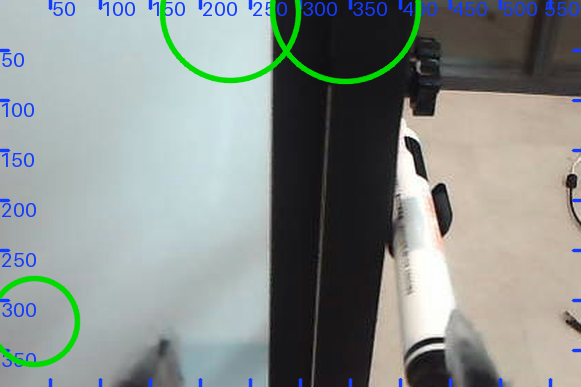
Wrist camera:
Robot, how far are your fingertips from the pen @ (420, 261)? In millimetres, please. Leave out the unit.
85
